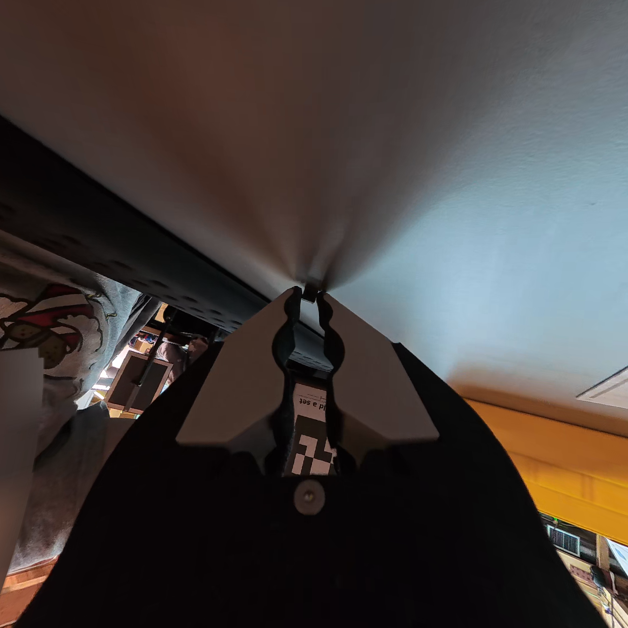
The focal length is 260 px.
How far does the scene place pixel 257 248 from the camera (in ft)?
0.41

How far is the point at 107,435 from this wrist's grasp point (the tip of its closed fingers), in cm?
33.3

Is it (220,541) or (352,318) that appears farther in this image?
(352,318)

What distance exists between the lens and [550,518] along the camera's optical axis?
4.94m

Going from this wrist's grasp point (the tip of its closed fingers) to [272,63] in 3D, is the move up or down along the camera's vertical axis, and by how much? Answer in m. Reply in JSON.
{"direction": "up", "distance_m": 0.034}

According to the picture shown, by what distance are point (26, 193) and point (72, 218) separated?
14 millimetres

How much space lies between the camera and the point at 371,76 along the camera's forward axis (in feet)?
0.15

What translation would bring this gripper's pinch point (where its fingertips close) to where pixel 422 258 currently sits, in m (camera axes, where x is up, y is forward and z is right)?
(0.006, -0.060, 0.040)

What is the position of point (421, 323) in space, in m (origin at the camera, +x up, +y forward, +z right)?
(-0.005, 0.153, 0.062)

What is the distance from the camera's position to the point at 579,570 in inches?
179.69

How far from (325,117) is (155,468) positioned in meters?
0.09

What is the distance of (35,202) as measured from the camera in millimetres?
104

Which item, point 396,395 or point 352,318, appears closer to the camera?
point 396,395

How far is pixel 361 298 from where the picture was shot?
14.3 cm

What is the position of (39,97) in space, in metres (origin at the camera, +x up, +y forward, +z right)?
(0.062, 0.075, -0.078)

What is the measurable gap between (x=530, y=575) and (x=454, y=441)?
0.03 m

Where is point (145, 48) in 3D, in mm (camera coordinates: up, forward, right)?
(55, 54, -35)

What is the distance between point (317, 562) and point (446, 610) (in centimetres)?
1.9

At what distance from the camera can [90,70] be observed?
6.3 cm

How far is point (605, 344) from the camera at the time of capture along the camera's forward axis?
112 millimetres

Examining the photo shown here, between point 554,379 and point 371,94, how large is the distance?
215 millimetres

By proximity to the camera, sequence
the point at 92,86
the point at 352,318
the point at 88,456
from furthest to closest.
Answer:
the point at 88,456, the point at 352,318, the point at 92,86

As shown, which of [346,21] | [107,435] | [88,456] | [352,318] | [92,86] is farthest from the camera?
[107,435]

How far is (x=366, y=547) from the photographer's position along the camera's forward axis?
0.04 meters

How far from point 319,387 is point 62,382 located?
1.501 ft

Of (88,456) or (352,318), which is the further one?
(88,456)

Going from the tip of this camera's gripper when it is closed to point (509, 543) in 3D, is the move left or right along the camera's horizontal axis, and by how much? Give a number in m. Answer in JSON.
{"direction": "right", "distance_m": 0.035}
